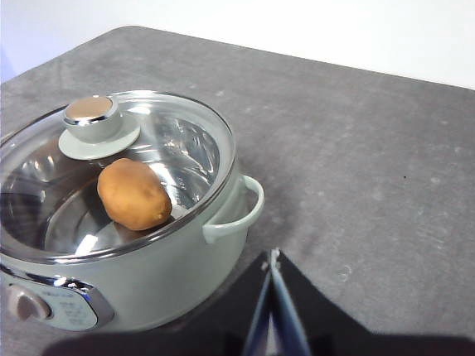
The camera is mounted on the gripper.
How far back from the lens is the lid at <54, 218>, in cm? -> 41.9 cm
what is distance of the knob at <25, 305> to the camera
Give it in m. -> 0.297 m
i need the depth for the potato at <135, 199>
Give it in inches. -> 14.6 in
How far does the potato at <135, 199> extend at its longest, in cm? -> 8.3 cm
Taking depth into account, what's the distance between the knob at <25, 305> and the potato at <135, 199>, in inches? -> 5.0 in
